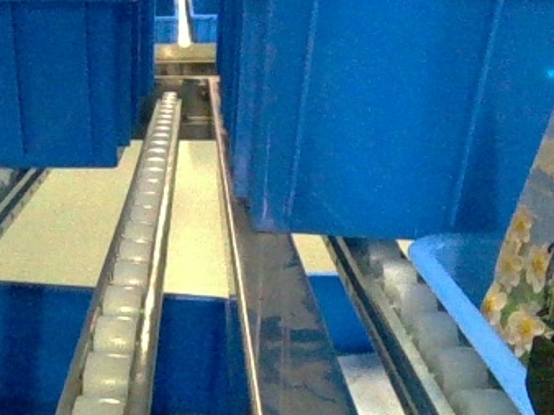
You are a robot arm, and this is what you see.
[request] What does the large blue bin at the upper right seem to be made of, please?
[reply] It seems to be made of plastic.
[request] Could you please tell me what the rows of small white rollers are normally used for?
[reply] Sliding boxes or bins along
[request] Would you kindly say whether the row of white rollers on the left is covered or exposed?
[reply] Exposed
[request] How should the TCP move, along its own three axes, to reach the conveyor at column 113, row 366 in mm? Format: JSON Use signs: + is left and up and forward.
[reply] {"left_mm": 56, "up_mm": -160, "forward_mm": 167}
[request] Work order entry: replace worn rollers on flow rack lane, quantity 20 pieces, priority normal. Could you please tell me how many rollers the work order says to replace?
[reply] The work order says to replace 20 pieces.
